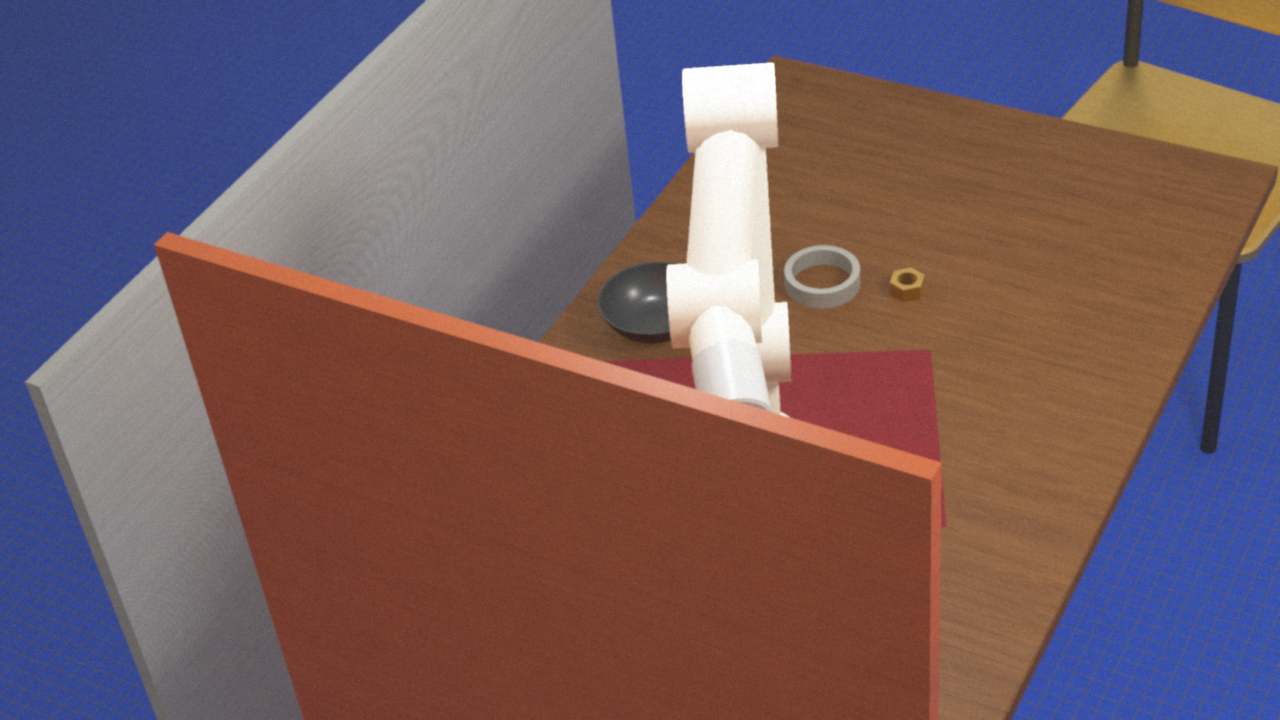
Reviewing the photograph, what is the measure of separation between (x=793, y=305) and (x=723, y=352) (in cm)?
52.2

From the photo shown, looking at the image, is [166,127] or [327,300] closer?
[327,300]

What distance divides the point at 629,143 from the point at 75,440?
7.749 feet

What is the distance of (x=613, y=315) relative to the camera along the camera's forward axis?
8.379 feet

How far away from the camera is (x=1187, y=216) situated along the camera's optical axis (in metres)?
2.625

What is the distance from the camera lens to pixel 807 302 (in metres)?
2.555

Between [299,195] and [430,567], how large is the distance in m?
0.688

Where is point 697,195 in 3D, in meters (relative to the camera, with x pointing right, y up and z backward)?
(0.059, 0.169, -2.117)

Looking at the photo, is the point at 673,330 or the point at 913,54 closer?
the point at 673,330

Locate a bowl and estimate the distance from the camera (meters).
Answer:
(638, 302), 2.583 meters

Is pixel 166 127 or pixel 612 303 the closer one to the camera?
pixel 612 303

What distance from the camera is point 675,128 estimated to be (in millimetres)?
4487

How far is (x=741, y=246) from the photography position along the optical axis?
2.110m

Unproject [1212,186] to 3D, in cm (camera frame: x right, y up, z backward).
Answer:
(74.0, 22.4, -266.5)

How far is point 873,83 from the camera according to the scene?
290.3cm

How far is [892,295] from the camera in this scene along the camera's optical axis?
2559 mm

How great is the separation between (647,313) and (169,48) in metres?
2.687

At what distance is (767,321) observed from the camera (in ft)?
7.251
